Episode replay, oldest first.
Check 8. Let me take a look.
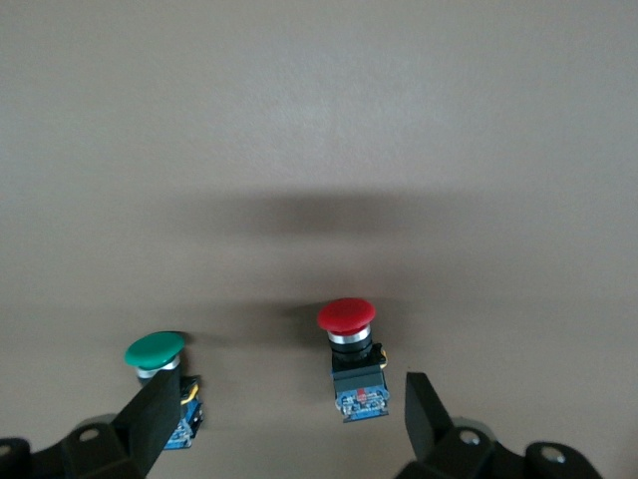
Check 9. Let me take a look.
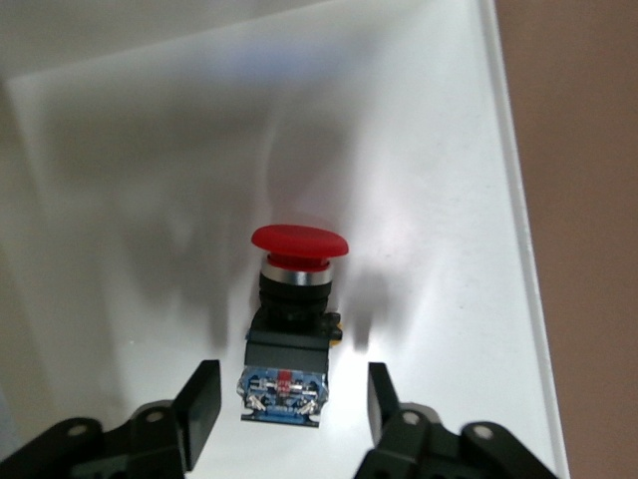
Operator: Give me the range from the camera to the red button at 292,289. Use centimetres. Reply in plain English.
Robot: The distance between the camera and the red button at 292,289 comes out to 15.4 cm.
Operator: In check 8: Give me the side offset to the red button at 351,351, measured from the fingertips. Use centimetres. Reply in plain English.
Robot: Taken left-right from the claw, the red button at 351,351 is located 3.1 cm right.
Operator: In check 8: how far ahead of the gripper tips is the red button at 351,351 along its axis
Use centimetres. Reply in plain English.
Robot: The along-axis distance from the fingertips to the red button at 351,351 works out to 8.2 cm.
